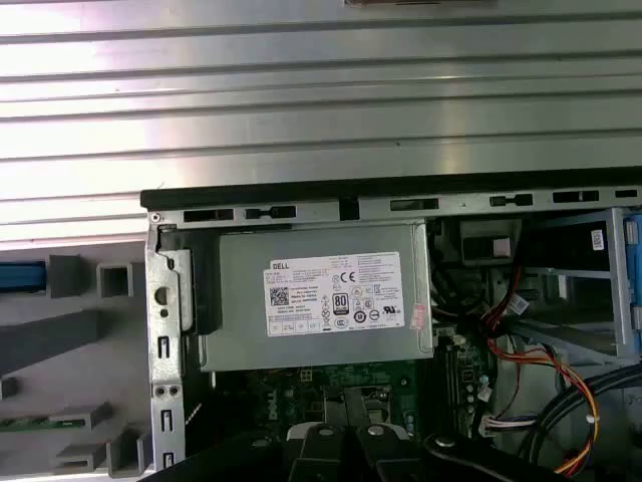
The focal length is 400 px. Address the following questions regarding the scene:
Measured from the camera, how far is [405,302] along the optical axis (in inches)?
8.79

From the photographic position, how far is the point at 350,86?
0.389 metres

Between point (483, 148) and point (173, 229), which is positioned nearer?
point (173, 229)

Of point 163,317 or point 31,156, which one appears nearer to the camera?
point 163,317

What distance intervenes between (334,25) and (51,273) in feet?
1.135

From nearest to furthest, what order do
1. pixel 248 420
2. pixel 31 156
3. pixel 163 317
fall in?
pixel 163 317
pixel 248 420
pixel 31 156

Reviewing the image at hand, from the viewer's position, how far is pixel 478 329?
33.5 centimetres

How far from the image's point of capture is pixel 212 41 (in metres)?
0.386

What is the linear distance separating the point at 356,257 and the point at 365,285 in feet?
0.054

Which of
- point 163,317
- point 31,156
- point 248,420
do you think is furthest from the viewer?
point 31,156

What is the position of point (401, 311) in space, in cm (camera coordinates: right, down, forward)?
(4.5, 3.7, 22.3)

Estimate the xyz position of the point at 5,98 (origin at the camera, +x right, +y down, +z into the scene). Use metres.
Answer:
(-0.306, -0.142, 0.380)

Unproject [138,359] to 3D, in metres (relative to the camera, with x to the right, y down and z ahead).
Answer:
(-0.171, 0.107, 0.369)

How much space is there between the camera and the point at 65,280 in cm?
35.0

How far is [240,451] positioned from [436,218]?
6.53 inches

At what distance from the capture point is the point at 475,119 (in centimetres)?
39.0

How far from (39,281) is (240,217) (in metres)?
0.227

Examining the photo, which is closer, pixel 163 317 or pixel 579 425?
pixel 163 317

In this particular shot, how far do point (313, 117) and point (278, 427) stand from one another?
291mm

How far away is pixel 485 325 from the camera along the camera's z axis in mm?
328

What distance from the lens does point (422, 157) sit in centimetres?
38.9

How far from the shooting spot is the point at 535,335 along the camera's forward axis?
12.14 inches

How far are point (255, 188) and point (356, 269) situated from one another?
0.071 metres
